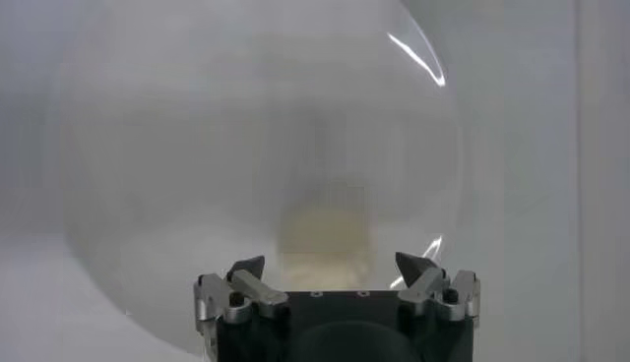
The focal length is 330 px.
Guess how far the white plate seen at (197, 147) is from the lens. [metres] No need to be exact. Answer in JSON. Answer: {"answer_m": 0.24}
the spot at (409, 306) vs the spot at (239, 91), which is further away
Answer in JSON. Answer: {"answer": "spot at (239, 91)"}
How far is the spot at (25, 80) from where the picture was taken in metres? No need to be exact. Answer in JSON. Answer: {"answer_m": 0.22}
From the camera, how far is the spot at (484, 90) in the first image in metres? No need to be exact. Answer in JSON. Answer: {"answer_m": 0.32}
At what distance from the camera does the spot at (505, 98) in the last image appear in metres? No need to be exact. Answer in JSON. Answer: {"answer_m": 0.33}
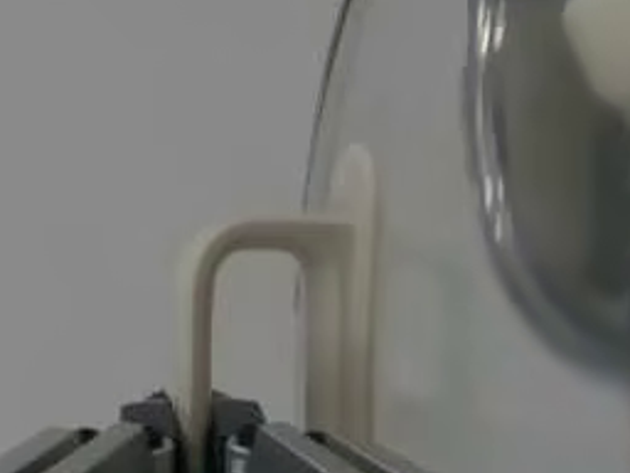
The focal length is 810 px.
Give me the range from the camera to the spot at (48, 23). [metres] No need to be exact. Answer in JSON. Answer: {"answer_m": 0.53}
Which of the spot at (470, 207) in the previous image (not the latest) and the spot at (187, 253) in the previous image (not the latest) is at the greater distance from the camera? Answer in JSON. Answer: {"answer": "spot at (470, 207) in the previous image (not the latest)"}
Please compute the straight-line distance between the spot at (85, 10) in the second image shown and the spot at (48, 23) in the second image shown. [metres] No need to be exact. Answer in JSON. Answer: {"answer_m": 0.03}
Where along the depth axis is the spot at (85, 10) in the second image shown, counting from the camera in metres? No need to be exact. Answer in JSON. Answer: {"answer_m": 0.54}
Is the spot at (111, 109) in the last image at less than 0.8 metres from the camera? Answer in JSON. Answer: {"answer": true}
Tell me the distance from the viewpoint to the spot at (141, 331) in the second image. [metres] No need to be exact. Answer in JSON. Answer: {"answer_m": 0.53}
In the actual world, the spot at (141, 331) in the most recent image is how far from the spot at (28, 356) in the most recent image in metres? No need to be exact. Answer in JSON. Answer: {"answer_m": 0.08}
